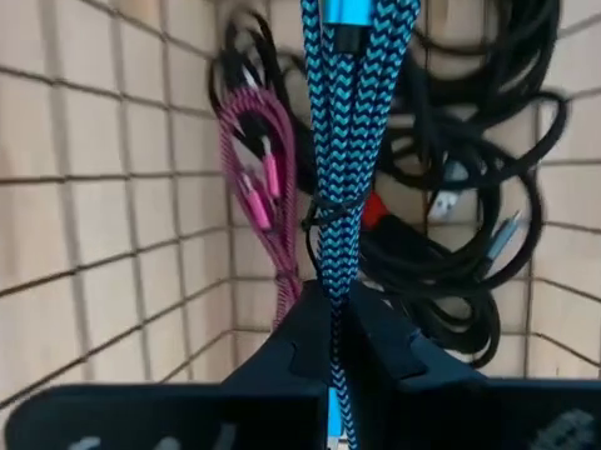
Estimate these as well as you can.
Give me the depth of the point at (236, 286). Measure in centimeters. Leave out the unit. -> 21.5
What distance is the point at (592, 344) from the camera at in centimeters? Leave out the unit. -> 20.3
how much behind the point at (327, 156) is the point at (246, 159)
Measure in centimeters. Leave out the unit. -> 7.7
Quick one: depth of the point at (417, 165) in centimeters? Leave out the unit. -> 18.3
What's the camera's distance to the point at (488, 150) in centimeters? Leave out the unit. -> 17.0
